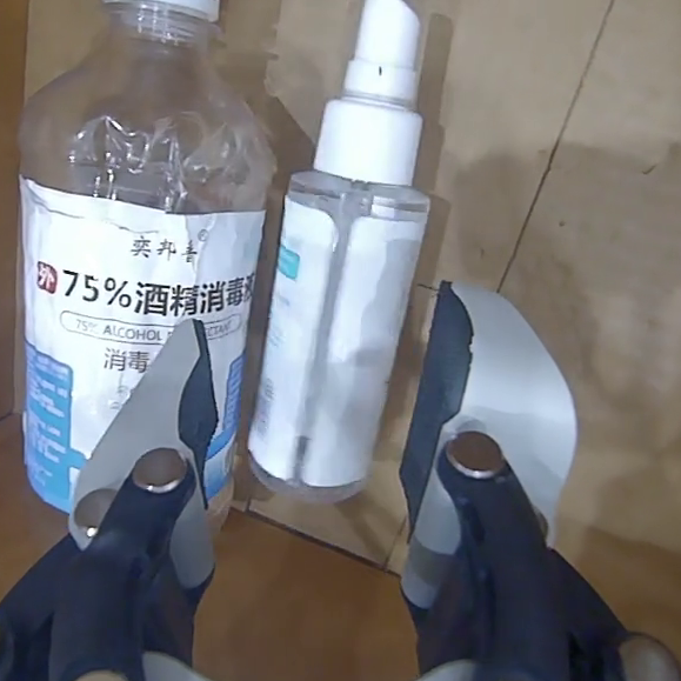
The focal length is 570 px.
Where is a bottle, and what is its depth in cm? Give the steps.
Location: (146, 175)
Edges: (22, 201), (261, 227)
Apparent span = √((261 - 22)² + (227 - 201)²) = 240 px
Real span ≈ 5.9 cm
Depth = focal length · real span / apparent span = 570 · 5.9 / 240 = 14.0 cm
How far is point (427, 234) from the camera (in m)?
0.17
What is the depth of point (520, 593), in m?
0.07
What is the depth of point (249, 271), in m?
0.16
